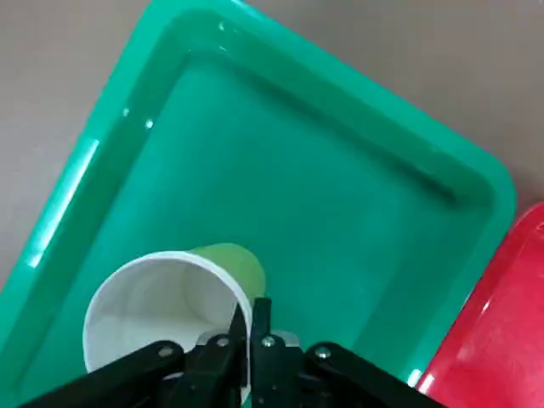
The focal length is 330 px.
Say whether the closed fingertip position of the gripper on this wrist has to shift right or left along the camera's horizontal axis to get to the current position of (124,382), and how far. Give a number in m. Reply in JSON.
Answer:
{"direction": "left", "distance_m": 0.032}

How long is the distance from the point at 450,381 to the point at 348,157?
0.595 feet

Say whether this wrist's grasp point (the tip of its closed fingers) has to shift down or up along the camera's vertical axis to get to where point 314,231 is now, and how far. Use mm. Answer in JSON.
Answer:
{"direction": "up", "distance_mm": 34}

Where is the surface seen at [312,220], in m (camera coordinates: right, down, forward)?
(0.027, 0.008, 0.233)

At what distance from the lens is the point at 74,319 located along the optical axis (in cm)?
22.5

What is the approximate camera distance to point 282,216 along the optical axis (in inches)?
9.09

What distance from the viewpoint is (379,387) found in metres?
0.087

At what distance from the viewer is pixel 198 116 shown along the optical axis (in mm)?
220

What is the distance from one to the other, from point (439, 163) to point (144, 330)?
7.78 inches

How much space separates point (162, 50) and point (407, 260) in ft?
0.704

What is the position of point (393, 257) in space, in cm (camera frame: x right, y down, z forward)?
(8.8, 3.5, 24.0)

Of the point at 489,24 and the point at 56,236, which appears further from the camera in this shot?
the point at 489,24

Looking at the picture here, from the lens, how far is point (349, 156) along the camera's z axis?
0.231m

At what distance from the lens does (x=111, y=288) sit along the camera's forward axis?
0.412 ft

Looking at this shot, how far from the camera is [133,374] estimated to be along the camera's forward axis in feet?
0.303

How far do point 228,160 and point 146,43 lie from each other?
0.272 ft

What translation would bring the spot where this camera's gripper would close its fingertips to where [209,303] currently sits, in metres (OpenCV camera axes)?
(-0.031, 0.008, 0.047)

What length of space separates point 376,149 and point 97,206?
0.627ft

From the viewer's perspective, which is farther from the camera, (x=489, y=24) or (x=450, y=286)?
(x=489, y=24)

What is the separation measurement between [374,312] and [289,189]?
0.110 m

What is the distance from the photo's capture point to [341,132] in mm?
228

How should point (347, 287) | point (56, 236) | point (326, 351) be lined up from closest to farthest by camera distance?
point (326, 351), point (56, 236), point (347, 287)

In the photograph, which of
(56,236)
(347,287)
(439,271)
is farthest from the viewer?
(347,287)

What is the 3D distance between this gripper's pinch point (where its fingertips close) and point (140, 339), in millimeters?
53

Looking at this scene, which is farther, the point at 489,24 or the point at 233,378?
the point at 489,24

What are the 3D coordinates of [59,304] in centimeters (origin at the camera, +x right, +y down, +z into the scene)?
(-14.5, 6.5, 22.2)

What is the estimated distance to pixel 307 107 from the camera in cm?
22.3
